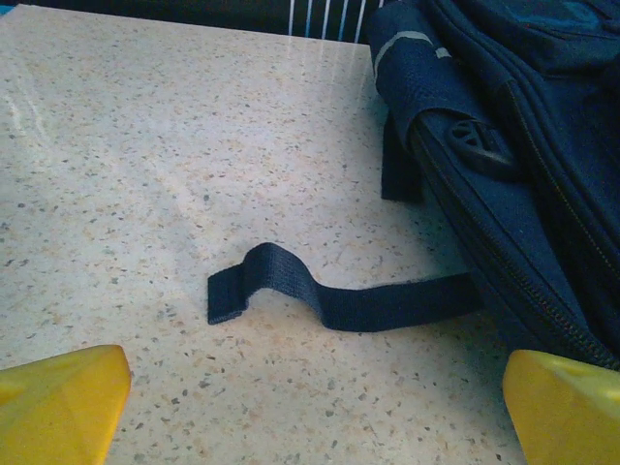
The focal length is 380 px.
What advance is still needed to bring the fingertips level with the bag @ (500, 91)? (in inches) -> About 5.1 inches
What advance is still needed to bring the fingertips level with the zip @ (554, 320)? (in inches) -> About 1.2 inches
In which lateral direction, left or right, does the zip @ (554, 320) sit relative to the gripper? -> Right
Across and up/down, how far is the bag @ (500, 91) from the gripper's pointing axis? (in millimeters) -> Right 90 millimeters, up 51 millimeters
